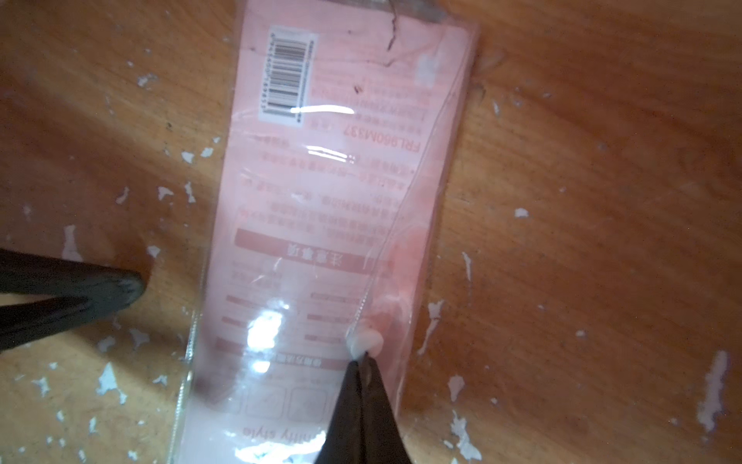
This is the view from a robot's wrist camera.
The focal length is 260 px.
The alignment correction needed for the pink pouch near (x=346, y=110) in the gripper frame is 0.3 inches left and 3.2 inches up.
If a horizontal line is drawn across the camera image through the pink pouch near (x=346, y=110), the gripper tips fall below it.
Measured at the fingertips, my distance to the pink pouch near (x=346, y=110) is 3.6 inches.
